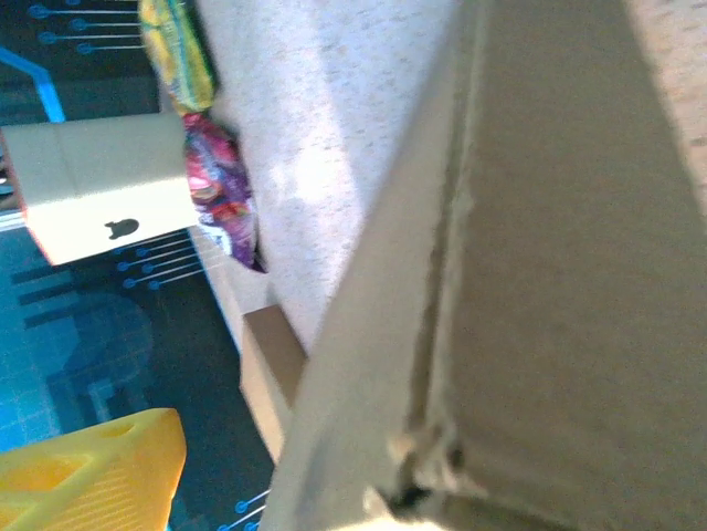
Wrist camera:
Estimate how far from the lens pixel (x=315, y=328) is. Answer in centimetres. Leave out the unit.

40.2

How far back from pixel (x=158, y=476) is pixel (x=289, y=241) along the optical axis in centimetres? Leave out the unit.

30.6

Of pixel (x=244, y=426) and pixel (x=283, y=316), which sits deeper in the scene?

pixel (x=244, y=426)

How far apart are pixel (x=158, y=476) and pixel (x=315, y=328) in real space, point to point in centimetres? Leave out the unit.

31.8

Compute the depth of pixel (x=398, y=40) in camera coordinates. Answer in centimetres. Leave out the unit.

19.6

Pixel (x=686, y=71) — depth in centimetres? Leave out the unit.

11.1

